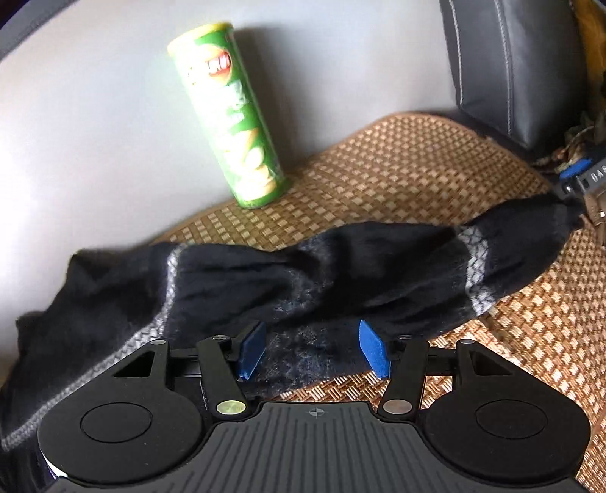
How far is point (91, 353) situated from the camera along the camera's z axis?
0.712 feet

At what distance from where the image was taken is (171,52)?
0.186 meters

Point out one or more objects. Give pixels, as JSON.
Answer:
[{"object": "green canister", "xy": [227, 114]}, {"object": "dark cushion", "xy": [511, 65]}, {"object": "woven mat", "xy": [436, 171]}, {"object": "black sweater", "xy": [265, 281]}]

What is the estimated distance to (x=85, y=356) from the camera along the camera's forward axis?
0.704 feet

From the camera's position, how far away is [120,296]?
24.2 cm

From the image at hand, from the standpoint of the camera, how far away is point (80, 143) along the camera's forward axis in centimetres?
19.3

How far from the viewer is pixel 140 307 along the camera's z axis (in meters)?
0.238

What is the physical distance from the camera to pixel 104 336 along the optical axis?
22.4 cm
